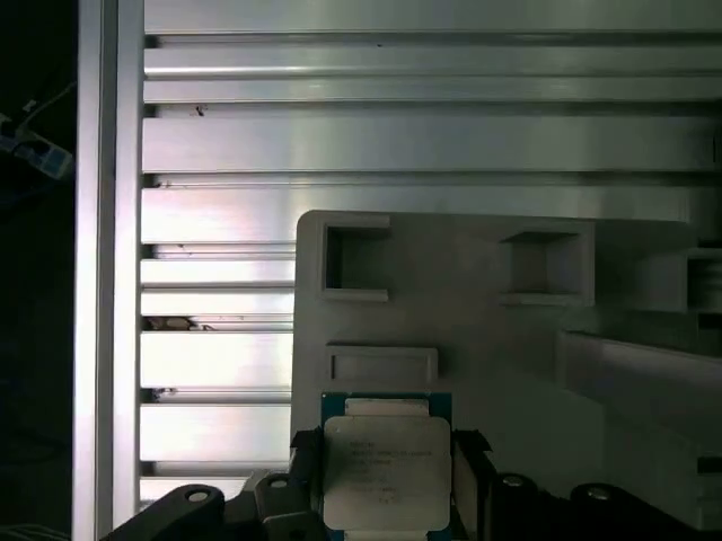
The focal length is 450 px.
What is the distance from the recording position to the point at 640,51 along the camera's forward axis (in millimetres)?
248

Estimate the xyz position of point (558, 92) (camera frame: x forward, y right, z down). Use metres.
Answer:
(0.248, 0.111, -0.103)

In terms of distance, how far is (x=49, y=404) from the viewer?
103.8 cm

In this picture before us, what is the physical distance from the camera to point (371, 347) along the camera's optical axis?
0.228m

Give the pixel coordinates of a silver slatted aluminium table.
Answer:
(394, 145)

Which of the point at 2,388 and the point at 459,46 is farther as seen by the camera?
the point at 2,388

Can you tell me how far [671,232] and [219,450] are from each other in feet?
0.901

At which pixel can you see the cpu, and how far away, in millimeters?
[387, 467], 144 millimeters

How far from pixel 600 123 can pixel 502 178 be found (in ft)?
0.208

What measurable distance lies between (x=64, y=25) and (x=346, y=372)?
1.298 meters

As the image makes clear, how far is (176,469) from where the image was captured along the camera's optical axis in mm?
245

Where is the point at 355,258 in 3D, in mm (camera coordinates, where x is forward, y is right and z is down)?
(240, -3, -9)

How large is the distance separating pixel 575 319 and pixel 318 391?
0.469 ft

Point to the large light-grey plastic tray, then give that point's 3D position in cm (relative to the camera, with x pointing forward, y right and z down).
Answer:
(474, 339), at (23.8, 6.1, 3.4)

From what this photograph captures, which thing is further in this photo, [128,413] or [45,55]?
[45,55]

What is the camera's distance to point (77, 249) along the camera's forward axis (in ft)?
0.805

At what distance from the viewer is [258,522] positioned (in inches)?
3.71

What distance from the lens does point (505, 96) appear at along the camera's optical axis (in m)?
0.248

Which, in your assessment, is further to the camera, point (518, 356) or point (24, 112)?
point (24, 112)

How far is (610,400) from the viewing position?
0.192 m
